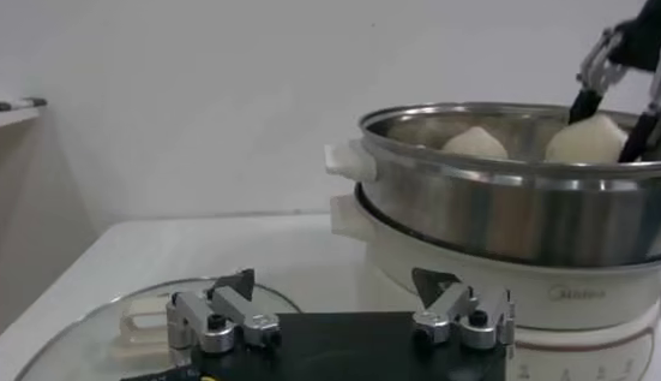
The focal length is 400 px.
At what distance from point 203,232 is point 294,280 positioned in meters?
0.216

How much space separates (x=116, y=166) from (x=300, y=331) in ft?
2.082

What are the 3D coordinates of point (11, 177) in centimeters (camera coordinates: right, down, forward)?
(-56.3, -2.3, 66.4)

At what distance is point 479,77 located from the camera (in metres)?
0.667

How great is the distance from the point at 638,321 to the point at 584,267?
0.300 ft

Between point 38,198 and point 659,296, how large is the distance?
2.836 feet

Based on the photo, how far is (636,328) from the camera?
0.311 metres

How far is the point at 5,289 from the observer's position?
73.5 centimetres

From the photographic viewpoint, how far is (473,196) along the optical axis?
0.276m

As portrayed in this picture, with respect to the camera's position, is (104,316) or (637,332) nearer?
(637,332)

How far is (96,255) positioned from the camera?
1.912ft

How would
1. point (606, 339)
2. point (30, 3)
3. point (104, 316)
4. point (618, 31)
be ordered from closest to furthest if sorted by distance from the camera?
point (606, 339), point (618, 31), point (104, 316), point (30, 3)

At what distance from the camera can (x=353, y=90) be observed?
2.164 feet

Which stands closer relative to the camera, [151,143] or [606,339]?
[606,339]

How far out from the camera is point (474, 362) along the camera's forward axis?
0.474ft

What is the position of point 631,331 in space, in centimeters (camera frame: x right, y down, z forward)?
(22.8, 10.6, 30.8)

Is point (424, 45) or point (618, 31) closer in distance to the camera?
point (618, 31)

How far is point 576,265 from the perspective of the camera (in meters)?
0.271

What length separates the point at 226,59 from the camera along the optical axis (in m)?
0.628

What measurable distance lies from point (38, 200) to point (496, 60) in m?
0.833

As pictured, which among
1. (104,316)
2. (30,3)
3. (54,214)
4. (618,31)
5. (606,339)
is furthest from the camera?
(54,214)

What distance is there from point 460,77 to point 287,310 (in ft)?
1.545

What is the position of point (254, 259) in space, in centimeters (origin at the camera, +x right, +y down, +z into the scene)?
(-11.1, 10.0, 57.4)
